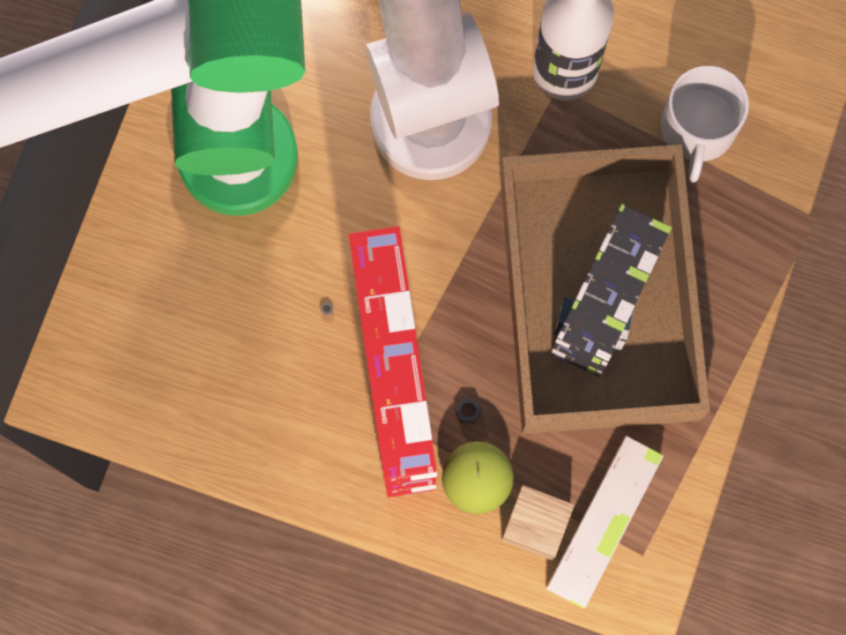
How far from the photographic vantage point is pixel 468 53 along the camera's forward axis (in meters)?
1.988

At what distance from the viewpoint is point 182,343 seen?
215.2cm

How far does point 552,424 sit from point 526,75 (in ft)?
1.387

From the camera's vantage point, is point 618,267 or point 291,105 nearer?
point 618,267

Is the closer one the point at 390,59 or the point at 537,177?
the point at 390,59

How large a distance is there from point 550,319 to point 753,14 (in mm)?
439

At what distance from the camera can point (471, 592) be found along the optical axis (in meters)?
2.755

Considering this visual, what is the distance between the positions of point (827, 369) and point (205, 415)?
1086 millimetres

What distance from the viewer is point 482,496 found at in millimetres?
2050

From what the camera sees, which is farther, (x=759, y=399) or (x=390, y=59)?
(x=759, y=399)

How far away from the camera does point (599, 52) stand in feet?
6.805

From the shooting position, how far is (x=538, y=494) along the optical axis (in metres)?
2.058

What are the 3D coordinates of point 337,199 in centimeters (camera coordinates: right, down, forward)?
(-9.8, -13.5, 218.5)

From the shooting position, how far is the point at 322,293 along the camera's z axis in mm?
2163

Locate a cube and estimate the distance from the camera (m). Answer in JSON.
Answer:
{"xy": [538, 522], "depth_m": 2.052}

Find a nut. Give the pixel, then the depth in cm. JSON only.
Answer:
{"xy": [465, 402], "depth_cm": 212.3}

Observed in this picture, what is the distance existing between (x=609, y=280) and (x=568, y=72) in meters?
0.240

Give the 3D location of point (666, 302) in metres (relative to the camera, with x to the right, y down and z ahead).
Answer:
(0.276, -0.016, 2.157)

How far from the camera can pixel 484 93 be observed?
200.5 cm
